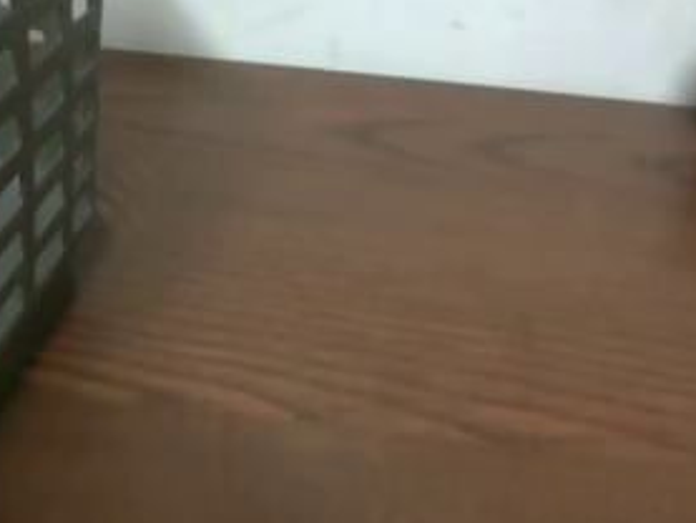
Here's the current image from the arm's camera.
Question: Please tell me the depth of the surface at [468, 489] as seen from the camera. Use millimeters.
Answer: 301 millimeters

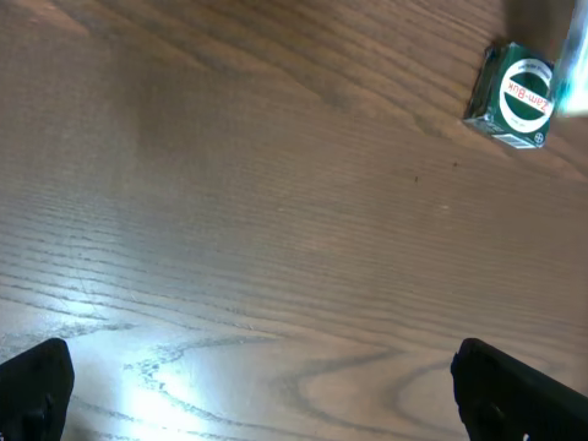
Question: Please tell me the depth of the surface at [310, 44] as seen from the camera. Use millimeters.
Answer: 286 millimeters

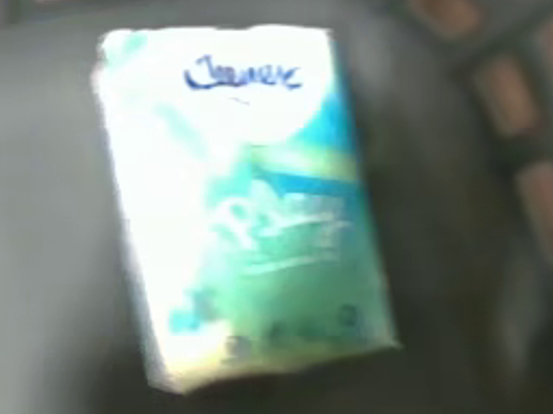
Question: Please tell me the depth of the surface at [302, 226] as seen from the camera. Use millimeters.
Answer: 151 millimeters

